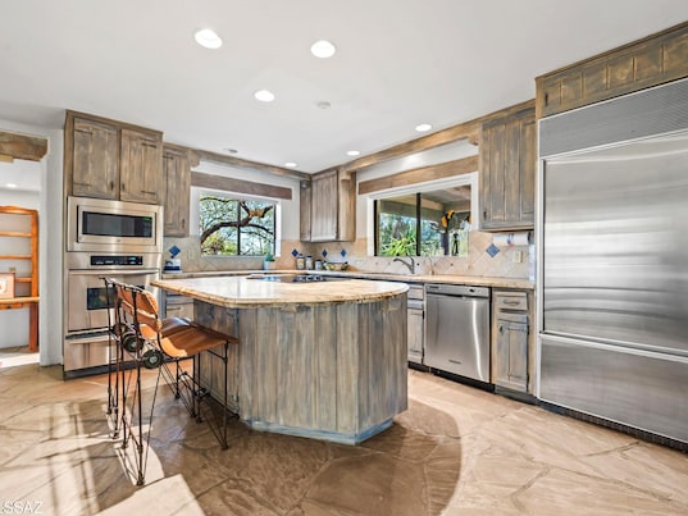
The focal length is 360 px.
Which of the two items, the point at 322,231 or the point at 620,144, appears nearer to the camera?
the point at 620,144

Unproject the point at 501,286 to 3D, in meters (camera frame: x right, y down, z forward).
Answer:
(1.29, 0.23, 2.97)

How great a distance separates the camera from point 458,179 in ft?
13.6

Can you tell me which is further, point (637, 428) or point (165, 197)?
point (165, 197)

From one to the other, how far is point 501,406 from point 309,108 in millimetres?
2969

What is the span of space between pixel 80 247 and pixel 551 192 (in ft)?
13.4

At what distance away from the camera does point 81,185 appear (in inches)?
132

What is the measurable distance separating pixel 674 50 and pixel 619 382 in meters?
2.06

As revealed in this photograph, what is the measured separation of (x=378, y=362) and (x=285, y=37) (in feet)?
6.80

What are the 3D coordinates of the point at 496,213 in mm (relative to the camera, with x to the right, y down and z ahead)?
(1400, -412, 3321)

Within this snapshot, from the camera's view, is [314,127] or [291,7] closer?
[291,7]

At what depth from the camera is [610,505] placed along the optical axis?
167cm

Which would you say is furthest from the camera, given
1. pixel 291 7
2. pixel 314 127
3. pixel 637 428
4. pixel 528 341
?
pixel 314 127

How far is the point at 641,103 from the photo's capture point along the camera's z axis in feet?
7.48

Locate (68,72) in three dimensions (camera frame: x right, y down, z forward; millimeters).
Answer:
(-1990, -1341, 2584)

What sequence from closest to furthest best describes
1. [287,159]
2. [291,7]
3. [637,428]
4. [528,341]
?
[291,7]
[637,428]
[528,341]
[287,159]

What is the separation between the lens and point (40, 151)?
3926mm

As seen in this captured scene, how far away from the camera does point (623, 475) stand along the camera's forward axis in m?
1.90

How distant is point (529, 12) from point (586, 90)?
0.86m

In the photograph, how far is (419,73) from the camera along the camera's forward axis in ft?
8.65

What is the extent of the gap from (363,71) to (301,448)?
254 centimetres

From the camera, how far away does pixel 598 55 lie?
243 centimetres

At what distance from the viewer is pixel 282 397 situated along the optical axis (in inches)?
85.1
